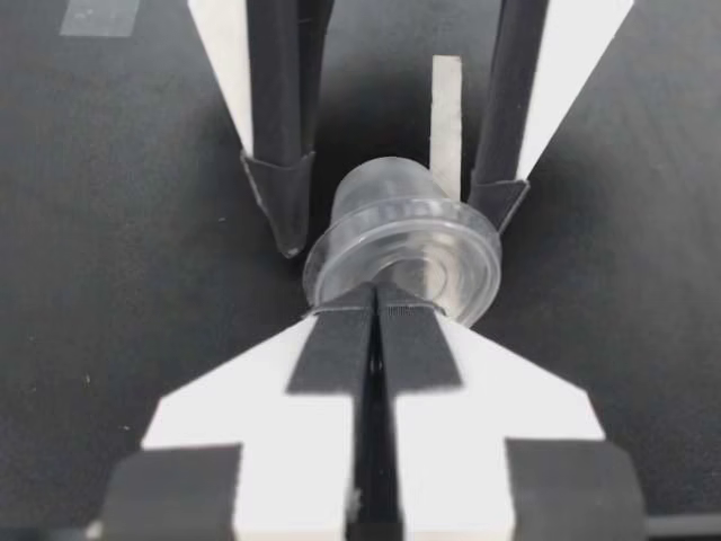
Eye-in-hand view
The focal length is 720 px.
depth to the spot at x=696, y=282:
193 millimetres
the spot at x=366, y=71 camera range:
220 millimetres
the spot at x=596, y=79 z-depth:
220 millimetres
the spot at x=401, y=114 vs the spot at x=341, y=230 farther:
The spot at x=401, y=114
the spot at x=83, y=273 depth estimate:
191 millimetres
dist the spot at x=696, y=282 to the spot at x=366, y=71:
113 millimetres
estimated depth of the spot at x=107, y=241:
195 millimetres
